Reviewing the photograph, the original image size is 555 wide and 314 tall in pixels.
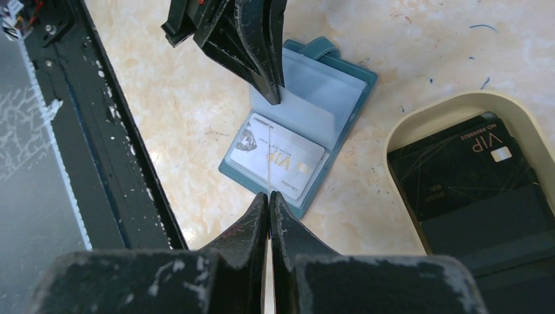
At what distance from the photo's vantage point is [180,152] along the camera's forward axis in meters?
0.338

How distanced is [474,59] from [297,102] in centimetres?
15.6

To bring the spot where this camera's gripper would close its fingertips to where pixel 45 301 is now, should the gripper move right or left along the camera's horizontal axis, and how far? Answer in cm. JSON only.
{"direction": "left", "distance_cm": 2.1}

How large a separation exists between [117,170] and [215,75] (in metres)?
0.182

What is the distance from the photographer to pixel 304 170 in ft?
0.898

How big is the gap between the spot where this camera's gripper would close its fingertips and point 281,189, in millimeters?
130

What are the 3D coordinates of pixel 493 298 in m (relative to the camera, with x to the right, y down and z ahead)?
(0.158, 0.102, 0.204)

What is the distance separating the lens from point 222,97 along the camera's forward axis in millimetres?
323

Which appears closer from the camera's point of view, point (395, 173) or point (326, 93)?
point (395, 173)

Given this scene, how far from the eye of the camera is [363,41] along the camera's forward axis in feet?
0.894

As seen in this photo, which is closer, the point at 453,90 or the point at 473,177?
the point at 473,177

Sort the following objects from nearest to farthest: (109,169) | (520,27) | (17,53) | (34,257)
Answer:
(520,27)
(109,169)
(34,257)
(17,53)

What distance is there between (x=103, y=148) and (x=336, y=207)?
0.316 m

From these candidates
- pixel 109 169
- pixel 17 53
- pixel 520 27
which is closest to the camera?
pixel 520 27

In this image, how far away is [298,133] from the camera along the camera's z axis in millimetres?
280

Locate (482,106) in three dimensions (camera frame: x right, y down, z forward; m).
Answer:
(0.155, -0.040, 0.213)

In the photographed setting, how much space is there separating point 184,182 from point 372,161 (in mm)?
212

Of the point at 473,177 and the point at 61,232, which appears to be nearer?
the point at 473,177

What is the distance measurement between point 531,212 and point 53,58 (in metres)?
0.593

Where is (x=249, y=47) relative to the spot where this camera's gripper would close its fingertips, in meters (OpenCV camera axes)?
(-0.015, -0.096, 0.041)

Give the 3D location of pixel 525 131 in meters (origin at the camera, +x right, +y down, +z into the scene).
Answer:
(0.173, -0.019, 0.196)

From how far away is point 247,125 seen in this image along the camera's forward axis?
0.973 feet

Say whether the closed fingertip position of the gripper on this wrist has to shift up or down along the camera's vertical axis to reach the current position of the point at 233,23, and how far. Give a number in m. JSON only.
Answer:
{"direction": "up", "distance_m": 0.114}

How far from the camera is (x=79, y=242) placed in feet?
1.237

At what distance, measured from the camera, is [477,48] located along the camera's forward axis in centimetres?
23.9

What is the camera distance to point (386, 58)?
0.264m

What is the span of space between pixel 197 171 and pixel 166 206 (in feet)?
0.222
